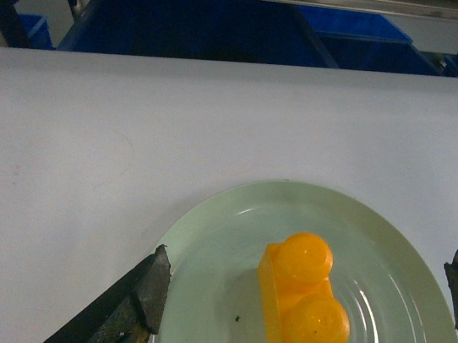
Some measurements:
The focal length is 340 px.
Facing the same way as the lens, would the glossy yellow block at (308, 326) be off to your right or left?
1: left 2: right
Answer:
2
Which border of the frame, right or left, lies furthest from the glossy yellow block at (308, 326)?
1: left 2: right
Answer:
1
